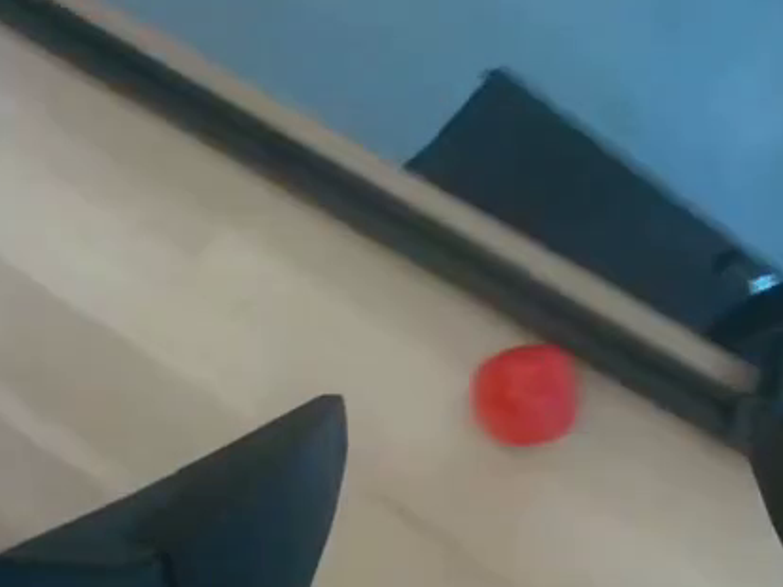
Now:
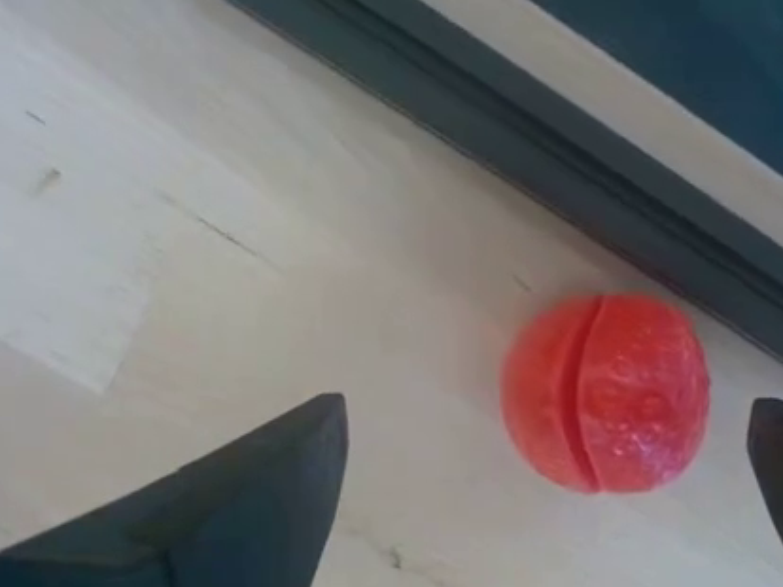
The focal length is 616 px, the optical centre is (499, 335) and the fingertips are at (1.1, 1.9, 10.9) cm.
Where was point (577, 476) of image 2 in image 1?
[508, 440]
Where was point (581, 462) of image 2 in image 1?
[509, 432]
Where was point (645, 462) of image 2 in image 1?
[541, 429]
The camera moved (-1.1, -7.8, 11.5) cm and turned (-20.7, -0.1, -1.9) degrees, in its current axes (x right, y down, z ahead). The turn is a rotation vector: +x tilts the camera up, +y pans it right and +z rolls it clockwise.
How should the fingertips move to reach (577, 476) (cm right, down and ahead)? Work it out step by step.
Match in image 1: (508, 440)
Lens distortion: small
With the camera's turn undone = (508, 440) rotated by (20.7, 0.1, 1.9) degrees = (509, 215)
Disparity in y = 215 - 476 = -261 px
Pixels from centre = 215 - 335 = -120 px
Depth = (focal length · move down - pixels from centre · move ahead) / disparity = (616 · (-7.8) - (-120) · 11.5) / (-261) = (-4804.8 - (-1380)) / (-261) = -3424.8 / (-261) = 13.1 cm
Right of the camera = (x - centre x) · depth / focal length = (577 - 499) · 13.1 / 616 = 1.7 cm
Down from the camera = (y - centre y) · depth / focal length = (476 - 335) · 13.1 / 616 = 3.0 cm
Offset = (right, down, depth) - fingertips = (1.7, 3.0, 13.1) - (1.1, 1.9, 10.9) = (0.6, 1.1, 2.2) cm
Would the fingertips close on that exact spot? no
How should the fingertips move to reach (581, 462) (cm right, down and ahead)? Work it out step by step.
Match in image 1: (509, 432)
Lens distortion: small
With the camera's turn undone = (509, 432) rotated by (20.7, 0.1, 1.9) degrees = (511, 207)
Disparity in y = 207 - 462 = -255 px
Pixels from centre = 207 - 335 = -128 px
Depth = (focal length · move down - pixels from centre · move ahead) / disparity = (616 · (-7.8) - (-128) · 11.5) / (-255) = (-4804.8 - (-1472)) / (-255) = -3332.8 / (-255) = 13.1 cm
Right of the camera = (x - centre x) · depth / focal length = (581 - 499) · 13.1 / 616 = 1.7 cm
Down from the camera = (y - centre y) · depth / focal length = (462 - 335) · 13.1 / 616 = 2.7 cm
Offset = (right, down, depth) - fingertips = (1.7, 2.7, 13.1) - (1.1, 1.9, 10.9) = (0.6, 0.8, 2.2) cm
Would the fingertips close on that exact spot? no
